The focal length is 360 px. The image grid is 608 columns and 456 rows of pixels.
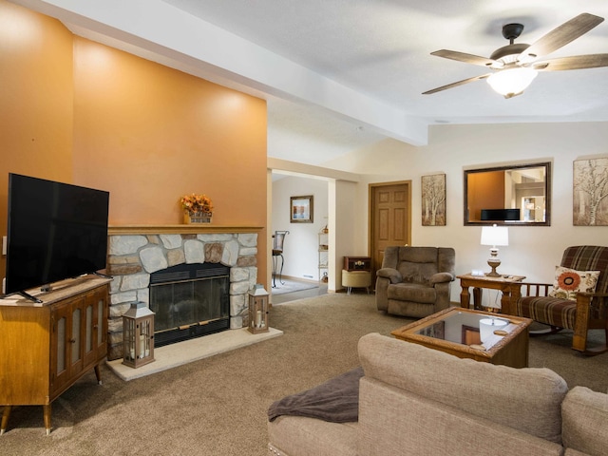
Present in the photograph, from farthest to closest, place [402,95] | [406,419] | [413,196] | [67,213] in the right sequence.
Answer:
[413,196]
[402,95]
[67,213]
[406,419]

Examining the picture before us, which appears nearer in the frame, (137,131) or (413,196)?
(137,131)

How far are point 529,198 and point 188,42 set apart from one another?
4.72 meters

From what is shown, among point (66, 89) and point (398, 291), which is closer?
point (66, 89)

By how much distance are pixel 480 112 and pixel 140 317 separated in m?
4.69

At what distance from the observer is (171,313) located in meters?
3.71

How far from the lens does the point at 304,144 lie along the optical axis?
668 cm

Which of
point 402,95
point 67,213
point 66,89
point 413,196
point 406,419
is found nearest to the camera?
point 406,419

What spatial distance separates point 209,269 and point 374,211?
388 cm

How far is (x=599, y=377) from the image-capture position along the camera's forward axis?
299 cm

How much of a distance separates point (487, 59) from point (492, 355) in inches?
78.1

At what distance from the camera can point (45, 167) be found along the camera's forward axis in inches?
110

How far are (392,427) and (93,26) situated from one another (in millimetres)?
2858

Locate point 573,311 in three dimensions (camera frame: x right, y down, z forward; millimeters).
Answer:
(2615, 807, 3531)

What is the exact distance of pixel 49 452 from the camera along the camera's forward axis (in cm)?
199

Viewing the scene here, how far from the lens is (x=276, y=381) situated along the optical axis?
2.88 m

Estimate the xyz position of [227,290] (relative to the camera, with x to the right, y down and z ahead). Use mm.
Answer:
(-880, 716, 4188)

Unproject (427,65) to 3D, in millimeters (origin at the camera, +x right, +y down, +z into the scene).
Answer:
(1142, -1500, 3350)

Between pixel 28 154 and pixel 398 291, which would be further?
pixel 398 291

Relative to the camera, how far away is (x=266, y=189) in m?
4.81

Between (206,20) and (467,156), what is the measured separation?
4347 millimetres

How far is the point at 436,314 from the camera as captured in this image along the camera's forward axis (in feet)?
10.8

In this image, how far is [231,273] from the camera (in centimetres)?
418
